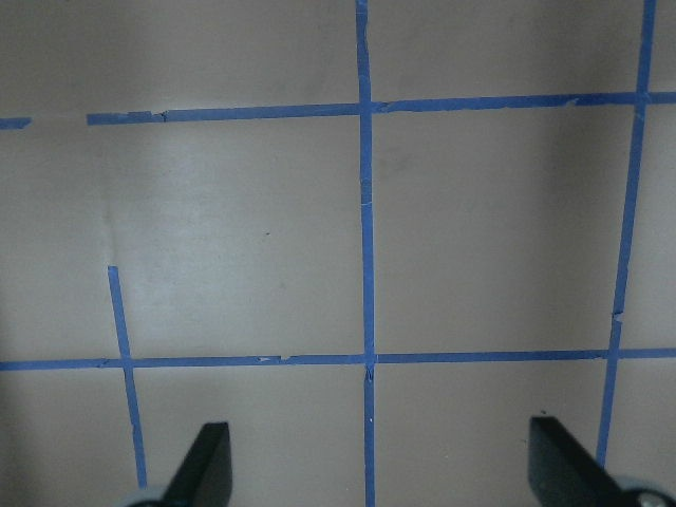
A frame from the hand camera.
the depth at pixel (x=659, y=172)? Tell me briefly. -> Looks like 17.2 inches.
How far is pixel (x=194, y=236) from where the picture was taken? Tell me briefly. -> About 18.4 inches from the camera.
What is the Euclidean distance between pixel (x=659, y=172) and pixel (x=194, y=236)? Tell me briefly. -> About 16.9 inches apart.
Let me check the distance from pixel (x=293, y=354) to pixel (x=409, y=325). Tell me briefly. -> Around 4.7 inches.
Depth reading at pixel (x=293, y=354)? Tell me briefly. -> 19.4 inches.
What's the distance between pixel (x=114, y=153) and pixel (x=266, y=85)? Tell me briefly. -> I get 6.1 inches.
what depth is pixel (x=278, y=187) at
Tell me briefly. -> Approximately 17.8 inches.
